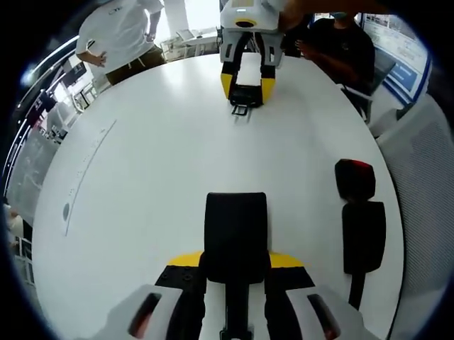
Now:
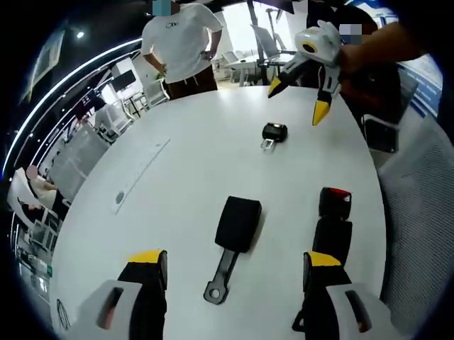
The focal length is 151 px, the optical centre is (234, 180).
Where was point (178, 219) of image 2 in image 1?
[133, 240]
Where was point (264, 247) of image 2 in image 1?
hidden
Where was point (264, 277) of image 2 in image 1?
hidden
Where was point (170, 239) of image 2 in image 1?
[132, 274]
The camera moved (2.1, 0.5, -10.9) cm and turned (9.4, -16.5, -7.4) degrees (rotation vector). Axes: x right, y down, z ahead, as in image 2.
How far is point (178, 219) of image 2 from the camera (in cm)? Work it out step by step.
Same point in image 1: (133, 240)
Lens distortion: too large to triangulate
Estimated depth ≈ 25.4 cm
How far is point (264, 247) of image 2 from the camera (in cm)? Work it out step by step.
Same point in image 1: hidden, so can't triangulate
Estimated depth ≈ 19.4 cm
